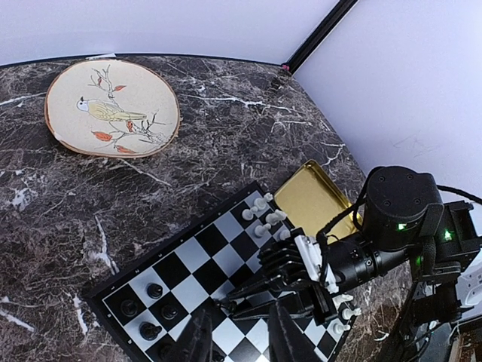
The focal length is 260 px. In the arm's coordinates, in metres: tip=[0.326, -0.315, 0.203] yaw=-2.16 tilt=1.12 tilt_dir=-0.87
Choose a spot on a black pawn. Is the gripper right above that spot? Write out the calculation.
Black pawn: at (149, 331)
Going straight down, the gripper lands at: (152, 329)
Offset right in the picture ≈ -0.002 m
Offset up in the picture ≈ -0.002 m
Picture right, in the arm's axes = (cos(yaw), sin(yaw)) = (cos(-2.16), sin(-2.16)) = (-0.556, -0.831)
Picture up, in the arm's axes = (-sin(yaw), cos(yaw)) = (0.831, -0.556)
Move = offset right × picture right + offset up × picture up = -0.002 × (-0.556, -0.831) + (-0.002) × (0.831, -0.556) = (-0.001, 0.003) m
Target = tip + move = (0.326, -0.315) + (-0.001, 0.003) = (0.325, -0.312) m
Length of the move = √((-0.001)² + 0.003²) = 0.003 m
Lined up (within 0.02 m)? 0.003 < 0.02, so yes
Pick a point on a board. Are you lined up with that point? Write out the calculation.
Board: at (209, 258)
Going straight down, the gripper lands at: (152, 329)
Offset right in the picture ≈ 0.059 m
Offset up in the picture ≈ 0.088 m
Picture right, in the arm's axes = (cos(yaw), sin(yaw)) = (cos(-2.16), sin(-2.16)) = (-0.556, -0.831)
Picture up, in the arm's axes = (-sin(yaw), cos(yaw)) = (0.831, -0.556)
Move = offset right × picture right + offset up × picture up = 0.059 × (-0.556, -0.831) + 0.088 × (0.831, -0.556) = (0.040, -0.098) m
Target = tip + move = (0.326, -0.315) + (0.040, -0.098) = (0.366, -0.413) m
Length of the move = √(0.040² + (-0.098)²) = 0.106 m
Lined up (within 0.02 m)? 0.106 ≥ 0.02, so no
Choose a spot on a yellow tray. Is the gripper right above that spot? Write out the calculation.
Yellow tray: at (310, 197)
Going straight down, the gripper lands at: (152, 329)
Offset right in the picture ≈ 0.256 m
Offset up in the picture ≈ 0.234 m
Picture right, in the arm's axes = (cos(yaw), sin(yaw)) = (cos(-2.16), sin(-2.16)) = (-0.556, -0.831)
Picture up, in the arm's axes = (-sin(yaw), cos(yaw)) = (0.831, -0.556)
Move = offset right × picture right + offset up × picture up = 0.256 × (-0.556, -0.831) + 0.234 × (0.831, -0.556) = (0.052, -0.343) m
Target = tip + move = (0.326, -0.315) + (0.052, -0.343) = (0.378, -0.658) m
Length of the move = √(0.052² + (-0.343)²) = 0.347 m
Lined up (within 0.02 m)? 0.347 ≥ 0.02, so no
